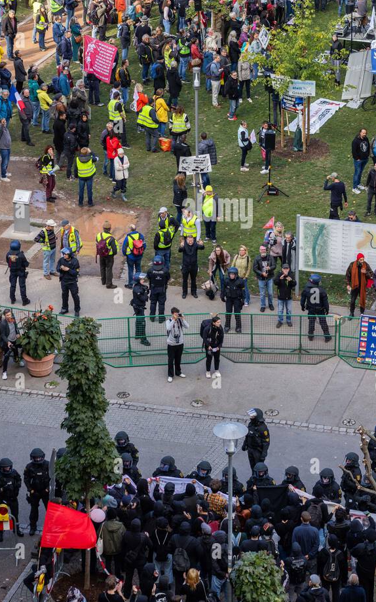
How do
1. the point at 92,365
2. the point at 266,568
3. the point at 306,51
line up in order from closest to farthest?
1. the point at 266,568
2. the point at 92,365
3. the point at 306,51

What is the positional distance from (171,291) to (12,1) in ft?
48.6

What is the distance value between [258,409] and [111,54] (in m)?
12.8

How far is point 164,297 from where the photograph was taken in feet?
83.0

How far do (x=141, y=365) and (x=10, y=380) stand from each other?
2.33 meters

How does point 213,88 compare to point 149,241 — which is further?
point 213,88

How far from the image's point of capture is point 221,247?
90.0ft

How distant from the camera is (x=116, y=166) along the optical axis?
1170 inches

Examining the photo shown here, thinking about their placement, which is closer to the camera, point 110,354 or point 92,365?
point 92,365

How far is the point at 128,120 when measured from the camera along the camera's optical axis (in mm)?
33820

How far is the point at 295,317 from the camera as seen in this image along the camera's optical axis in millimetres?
25124

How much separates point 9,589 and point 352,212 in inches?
405

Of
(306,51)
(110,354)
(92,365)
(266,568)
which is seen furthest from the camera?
(306,51)

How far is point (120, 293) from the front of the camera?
26818 millimetres

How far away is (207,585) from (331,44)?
16.6m

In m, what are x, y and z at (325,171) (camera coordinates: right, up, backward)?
(3.11, 2.92, -31.19)

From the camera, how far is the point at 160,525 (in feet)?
62.2

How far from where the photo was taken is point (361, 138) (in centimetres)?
2923

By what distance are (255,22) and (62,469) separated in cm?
1863

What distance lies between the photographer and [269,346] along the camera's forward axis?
81.9ft

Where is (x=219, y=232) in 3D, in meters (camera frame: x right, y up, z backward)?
(0.65, 1.44, -28.97)

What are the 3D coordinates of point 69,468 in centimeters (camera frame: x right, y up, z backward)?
(-162, -227, -1906)

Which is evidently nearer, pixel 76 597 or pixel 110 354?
pixel 76 597
